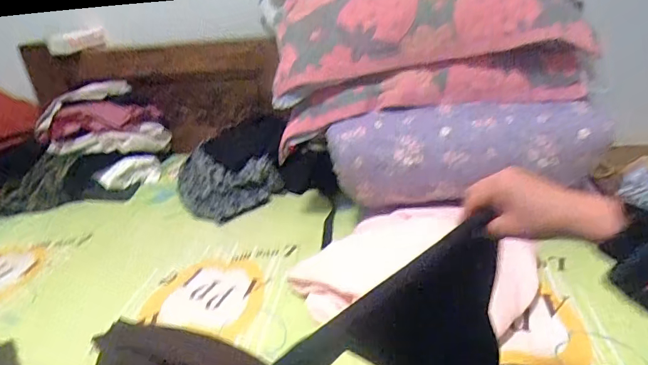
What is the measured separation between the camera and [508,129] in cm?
87.5

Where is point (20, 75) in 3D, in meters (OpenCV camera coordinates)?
(-0.973, -0.342, 1.448)

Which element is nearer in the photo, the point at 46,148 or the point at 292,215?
the point at 292,215

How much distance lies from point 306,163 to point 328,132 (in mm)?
217

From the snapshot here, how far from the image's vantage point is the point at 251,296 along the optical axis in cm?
89.6

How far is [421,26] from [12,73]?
52.69 inches

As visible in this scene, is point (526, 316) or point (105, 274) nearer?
point (526, 316)

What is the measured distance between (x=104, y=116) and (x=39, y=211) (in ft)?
1.035

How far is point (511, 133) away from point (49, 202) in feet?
3.956

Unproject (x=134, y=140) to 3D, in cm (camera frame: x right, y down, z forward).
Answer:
(-56.6, -12.6, 135.0)

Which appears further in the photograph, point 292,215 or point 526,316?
point 292,215

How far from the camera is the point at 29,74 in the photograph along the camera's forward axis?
4.728 feet

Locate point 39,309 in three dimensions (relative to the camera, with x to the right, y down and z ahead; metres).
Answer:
(-0.583, 0.260, 0.925)

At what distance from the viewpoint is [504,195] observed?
47.4 cm

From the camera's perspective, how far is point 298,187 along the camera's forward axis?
1243mm

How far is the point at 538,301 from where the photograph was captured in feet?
2.556

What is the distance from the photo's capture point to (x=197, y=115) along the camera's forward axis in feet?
4.794

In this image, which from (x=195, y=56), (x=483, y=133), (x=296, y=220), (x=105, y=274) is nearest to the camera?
(x=483, y=133)

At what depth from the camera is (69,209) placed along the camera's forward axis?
1192mm

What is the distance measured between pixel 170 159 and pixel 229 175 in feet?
1.205

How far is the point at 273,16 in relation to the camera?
1.170 meters

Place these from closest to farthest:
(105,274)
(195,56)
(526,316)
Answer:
(526,316) → (105,274) → (195,56)

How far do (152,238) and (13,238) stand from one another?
34.9 centimetres
